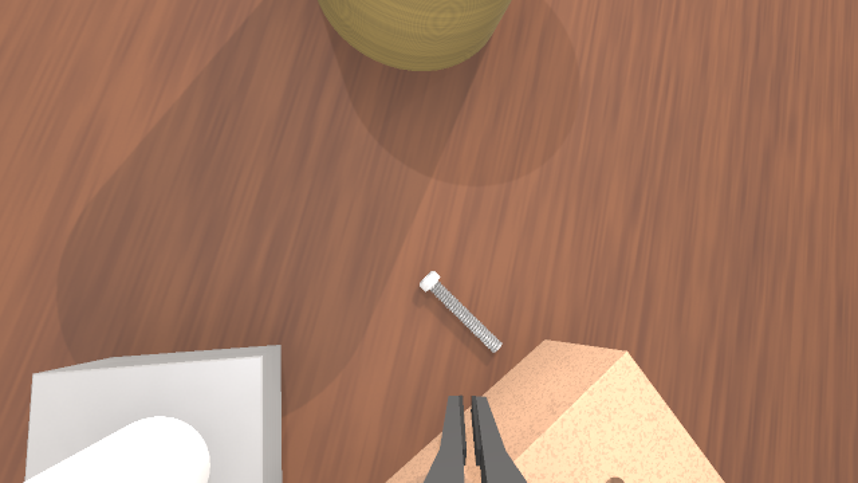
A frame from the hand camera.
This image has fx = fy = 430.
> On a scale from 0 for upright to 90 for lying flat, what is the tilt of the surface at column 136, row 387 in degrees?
~90°
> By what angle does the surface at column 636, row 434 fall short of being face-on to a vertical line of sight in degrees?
~0°
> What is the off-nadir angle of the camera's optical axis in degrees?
~15°
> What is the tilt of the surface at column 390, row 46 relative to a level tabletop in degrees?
~90°
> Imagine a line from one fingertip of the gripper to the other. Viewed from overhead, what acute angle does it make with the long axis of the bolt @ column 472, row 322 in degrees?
~42°
